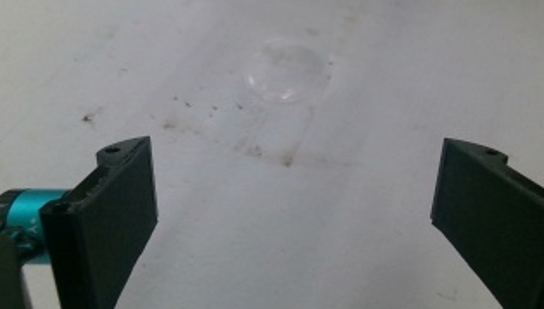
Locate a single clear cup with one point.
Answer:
(285,69)

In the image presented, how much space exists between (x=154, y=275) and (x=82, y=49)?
6.78 inches

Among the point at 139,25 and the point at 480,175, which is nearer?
the point at 480,175

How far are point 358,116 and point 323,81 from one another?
3.1 centimetres

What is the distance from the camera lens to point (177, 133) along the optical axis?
0.658ft

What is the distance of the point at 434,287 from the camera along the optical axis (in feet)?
0.483

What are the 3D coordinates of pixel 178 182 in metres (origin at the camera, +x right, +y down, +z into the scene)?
(-0.046, 0.014, 0.183)

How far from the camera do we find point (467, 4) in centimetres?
24.3

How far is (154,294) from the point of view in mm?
153

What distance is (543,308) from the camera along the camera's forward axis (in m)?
0.072

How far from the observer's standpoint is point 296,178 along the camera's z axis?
0.179 metres

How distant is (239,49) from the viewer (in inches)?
9.28

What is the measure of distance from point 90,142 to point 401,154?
163mm

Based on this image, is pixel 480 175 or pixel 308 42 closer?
pixel 480 175

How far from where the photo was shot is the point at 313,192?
0.174 metres

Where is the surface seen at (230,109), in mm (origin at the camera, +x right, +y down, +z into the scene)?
(-23, -25, 207)

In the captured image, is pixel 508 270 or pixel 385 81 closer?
pixel 508 270

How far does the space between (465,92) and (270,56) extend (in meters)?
0.111
